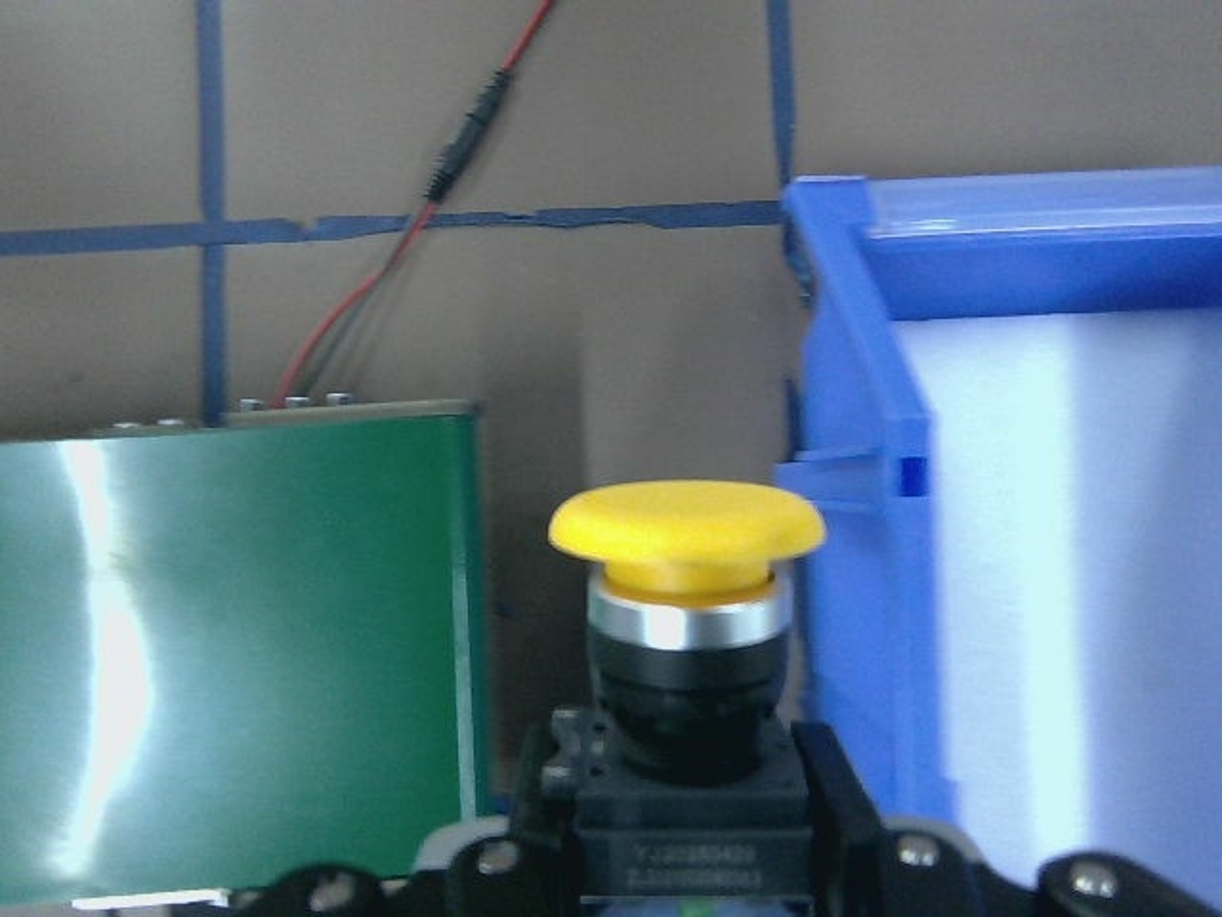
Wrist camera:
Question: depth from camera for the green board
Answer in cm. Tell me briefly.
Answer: Its depth is about 29.0 centimetres.

